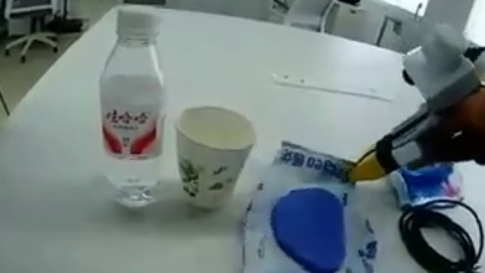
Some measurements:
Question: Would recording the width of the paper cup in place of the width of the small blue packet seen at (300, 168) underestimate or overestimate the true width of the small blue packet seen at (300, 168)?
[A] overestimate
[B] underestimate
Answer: B

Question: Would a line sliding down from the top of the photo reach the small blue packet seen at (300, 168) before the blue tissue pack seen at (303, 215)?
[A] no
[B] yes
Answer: B

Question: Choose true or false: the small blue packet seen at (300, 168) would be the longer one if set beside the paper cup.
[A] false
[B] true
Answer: B

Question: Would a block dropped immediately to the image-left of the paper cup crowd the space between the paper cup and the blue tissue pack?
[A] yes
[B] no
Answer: B

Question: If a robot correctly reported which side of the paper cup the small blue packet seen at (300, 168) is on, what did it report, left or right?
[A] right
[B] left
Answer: A

